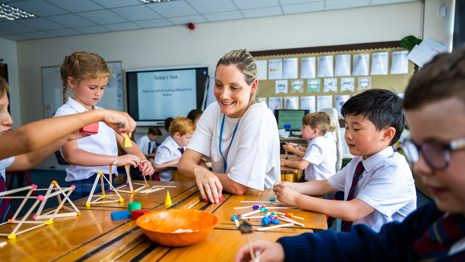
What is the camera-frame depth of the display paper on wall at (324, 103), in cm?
512.1
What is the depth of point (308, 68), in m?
5.133
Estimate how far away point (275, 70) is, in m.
5.309
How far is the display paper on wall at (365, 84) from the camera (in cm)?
491.4
